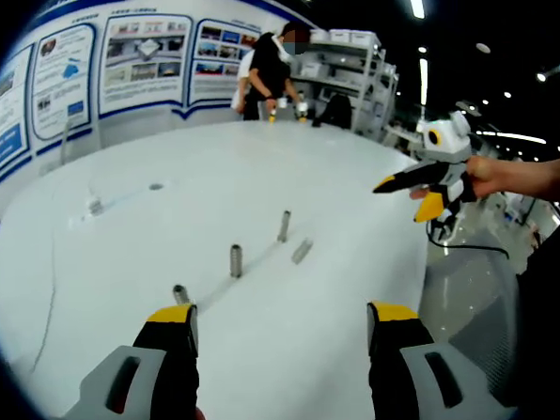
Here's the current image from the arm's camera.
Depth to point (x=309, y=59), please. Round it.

roughly 240 centimetres

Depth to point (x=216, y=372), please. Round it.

roughly 15 centimetres

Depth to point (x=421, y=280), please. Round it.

roughly 30 centimetres

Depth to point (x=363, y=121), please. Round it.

roughly 240 centimetres

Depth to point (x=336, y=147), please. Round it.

roughly 99 centimetres

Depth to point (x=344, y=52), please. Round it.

roughly 192 centimetres

